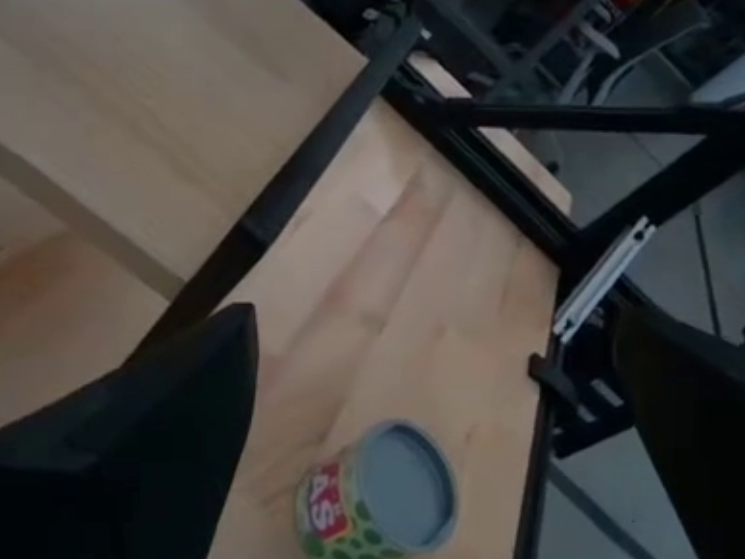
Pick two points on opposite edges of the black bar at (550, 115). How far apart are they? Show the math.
Actual size ≈ 28.8 cm
Edge pixels: (434, 112), (738, 122)
Size in the image = √((738 − 434)² + (122 − 112)²) = 304 px
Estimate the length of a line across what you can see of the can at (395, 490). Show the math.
Actual size ≈ 8.4 cm
Edge pixels: (298, 523), (451, 472)
Size in the image = √((451 − 298)² + (523 − 472)²) = 161 px
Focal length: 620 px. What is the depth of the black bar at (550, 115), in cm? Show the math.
Distance from the camera = focal length × actual size / size in the image = 620 × 28.8 / 304 = 58.7 cm
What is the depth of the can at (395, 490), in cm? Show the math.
Distance from the camera = focal length × actual size / size in the image = 620 × 8.4 / 161 = 32.3 cm
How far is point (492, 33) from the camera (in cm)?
305.1
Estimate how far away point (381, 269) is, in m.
0.49
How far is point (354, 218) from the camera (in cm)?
50.8
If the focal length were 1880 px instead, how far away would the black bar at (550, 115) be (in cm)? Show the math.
Distance from the camera = focal length × actual size / size in the image = 1880 × 28.8 / 304 = 178.1 cm
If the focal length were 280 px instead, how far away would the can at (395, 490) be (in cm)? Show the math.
Distance from the camera = focal length × actual size / size in the image = 280 × 8.4 / 161 = 14.6 cm
